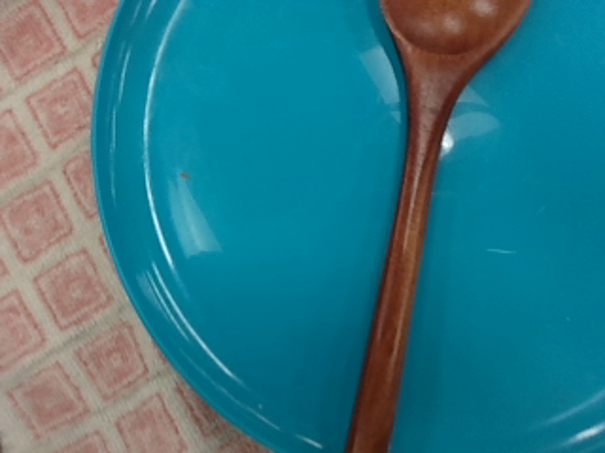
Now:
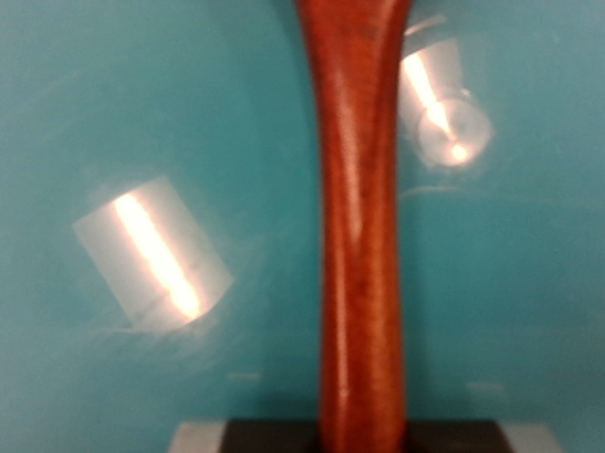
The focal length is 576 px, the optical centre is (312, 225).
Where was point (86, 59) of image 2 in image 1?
[261, 95]
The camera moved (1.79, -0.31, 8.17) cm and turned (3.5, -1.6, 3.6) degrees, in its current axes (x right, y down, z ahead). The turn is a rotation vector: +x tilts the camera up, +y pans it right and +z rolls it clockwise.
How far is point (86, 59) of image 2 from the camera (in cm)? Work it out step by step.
Same point in image 1: (261, 95)
Lens distortion: small
With the camera's turn undone = (261, 95) rotated by (-3.5, 1.6, -3.6) degrees = (271, 135)
Parallax in x = 271 − 86 = 185 px
Pixels from centre = 271 − 312 = -41 px
Depth = (focal length × move right − pixels from centre × move ahead) ÷ parallax = (576 × 1.79 − (-41) × 8.17) ÷ 185 = (1031.04 − (-334.97)) ÷ 185 = 1366.01 ÷ 185 = 7.4 cm
